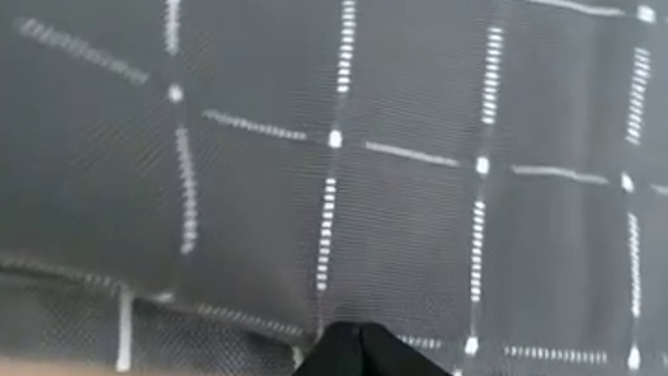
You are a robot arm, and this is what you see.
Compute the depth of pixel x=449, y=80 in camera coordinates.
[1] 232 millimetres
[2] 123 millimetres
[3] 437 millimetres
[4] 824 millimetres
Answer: [2] 123 millimetres
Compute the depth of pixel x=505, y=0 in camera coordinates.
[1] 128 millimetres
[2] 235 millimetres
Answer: [1] 128 millimetres
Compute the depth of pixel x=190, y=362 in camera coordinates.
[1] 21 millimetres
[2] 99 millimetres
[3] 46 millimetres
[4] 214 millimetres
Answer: [2] 99 millimetres
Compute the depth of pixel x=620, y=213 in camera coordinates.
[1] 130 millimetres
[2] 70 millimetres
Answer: [1] 130 millimetres
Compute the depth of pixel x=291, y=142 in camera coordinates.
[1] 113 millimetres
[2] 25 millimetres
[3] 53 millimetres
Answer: [1] 113 millimetres
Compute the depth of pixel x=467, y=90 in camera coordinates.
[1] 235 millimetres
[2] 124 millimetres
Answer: [2] 124 millimetres
